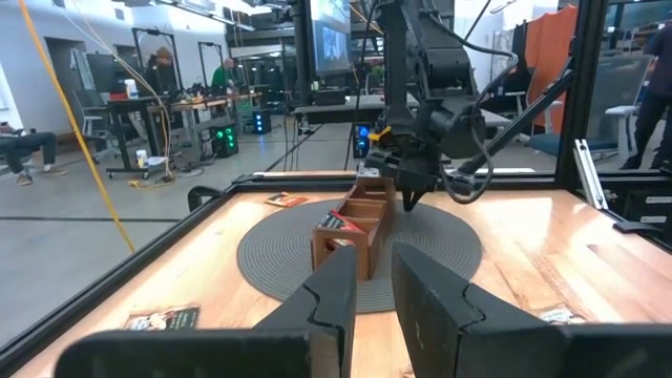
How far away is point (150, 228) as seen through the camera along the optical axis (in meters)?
2.762

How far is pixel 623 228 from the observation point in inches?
20.20

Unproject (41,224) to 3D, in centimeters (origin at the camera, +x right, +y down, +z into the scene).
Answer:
(-264.7, 27.8, 299.2)

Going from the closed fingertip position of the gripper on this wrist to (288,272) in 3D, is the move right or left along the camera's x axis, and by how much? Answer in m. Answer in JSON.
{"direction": "left", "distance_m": 0.078}

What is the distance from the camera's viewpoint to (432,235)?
0.535 meters

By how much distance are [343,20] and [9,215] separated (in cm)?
378.8

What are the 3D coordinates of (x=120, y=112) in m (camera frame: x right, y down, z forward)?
(-2.441, -0.894, 3.760)

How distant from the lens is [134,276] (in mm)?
468

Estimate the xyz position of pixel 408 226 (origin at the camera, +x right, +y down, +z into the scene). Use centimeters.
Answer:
(11.8, 5.6, 57.4)

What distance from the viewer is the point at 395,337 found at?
33.8 centimetres

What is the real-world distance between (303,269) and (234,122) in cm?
491.4

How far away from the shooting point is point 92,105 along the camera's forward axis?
3.876 m

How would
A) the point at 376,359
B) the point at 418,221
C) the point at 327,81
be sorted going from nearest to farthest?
the point at 376,359, the point at 418,221, the point at 327,81

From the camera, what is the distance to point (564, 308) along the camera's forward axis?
35.8 cm

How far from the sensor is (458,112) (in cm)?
44.5

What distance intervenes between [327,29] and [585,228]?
3.632 feet

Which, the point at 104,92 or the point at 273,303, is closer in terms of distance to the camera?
the point at 273,303

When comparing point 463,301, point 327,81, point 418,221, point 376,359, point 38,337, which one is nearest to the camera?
point 463,301

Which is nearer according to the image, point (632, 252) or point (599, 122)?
point (632, 252)

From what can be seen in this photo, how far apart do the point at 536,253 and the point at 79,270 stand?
2.632 m

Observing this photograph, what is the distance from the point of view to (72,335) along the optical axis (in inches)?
14.24

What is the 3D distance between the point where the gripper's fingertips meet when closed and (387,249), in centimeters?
40.2

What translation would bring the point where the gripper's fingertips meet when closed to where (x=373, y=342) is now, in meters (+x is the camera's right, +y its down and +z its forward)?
(0.023, 0.128, 0.222)

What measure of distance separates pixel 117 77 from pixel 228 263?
4.217 m

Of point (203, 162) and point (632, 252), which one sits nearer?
point (632, 252)

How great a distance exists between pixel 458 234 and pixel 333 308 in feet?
1.667

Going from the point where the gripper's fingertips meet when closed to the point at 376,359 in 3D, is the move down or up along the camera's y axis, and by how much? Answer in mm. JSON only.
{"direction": "down", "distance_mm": 134}
